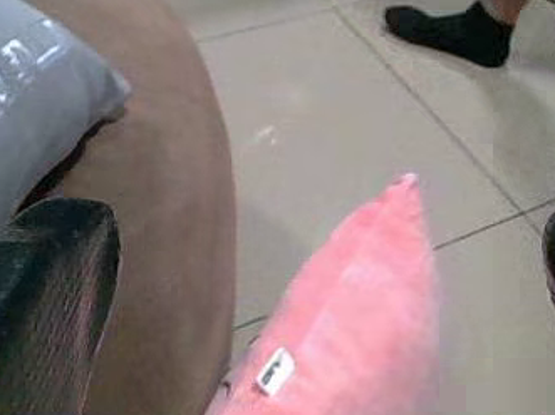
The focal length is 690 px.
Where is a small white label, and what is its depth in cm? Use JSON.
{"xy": [280, 367], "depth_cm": 43.6}
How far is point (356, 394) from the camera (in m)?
0.44
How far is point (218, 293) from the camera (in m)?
0.47
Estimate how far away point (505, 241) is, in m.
0.96
